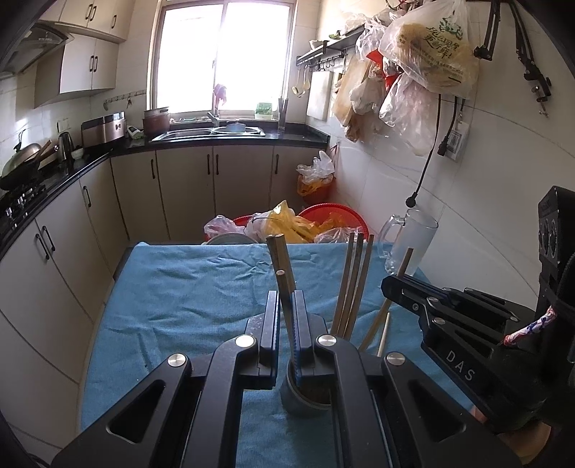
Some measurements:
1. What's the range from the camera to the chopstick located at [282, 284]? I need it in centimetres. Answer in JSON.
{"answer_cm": 14.1}
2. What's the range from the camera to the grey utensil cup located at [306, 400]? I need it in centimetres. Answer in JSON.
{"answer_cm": 17.0}
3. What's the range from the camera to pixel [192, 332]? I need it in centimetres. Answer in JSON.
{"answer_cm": 30.6}
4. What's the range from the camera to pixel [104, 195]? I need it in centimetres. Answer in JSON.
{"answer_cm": 101.3}
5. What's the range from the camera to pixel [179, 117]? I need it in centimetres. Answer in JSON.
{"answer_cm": 152.1}
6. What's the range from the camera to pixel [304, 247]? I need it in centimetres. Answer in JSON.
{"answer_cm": 52.0}
